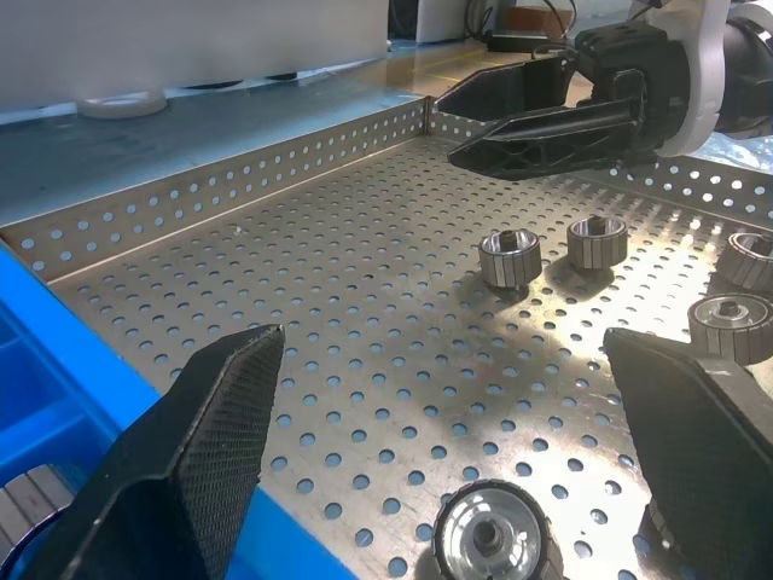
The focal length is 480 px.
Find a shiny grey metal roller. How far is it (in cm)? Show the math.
Pixel: (511, 259)
Opposite edges: (481, 263), (540, 255)
Apparent size = sqrt((540 - 481)**2 + (263 - 255)**2) = 60 px
True size ~ 3.4 cm
Distance = focal length * true size / apparent size = 480 * 3.4 / 60 = 27.2 cm
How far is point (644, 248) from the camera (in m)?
0.318
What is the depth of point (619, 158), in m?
0.213
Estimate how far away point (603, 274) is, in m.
0.293
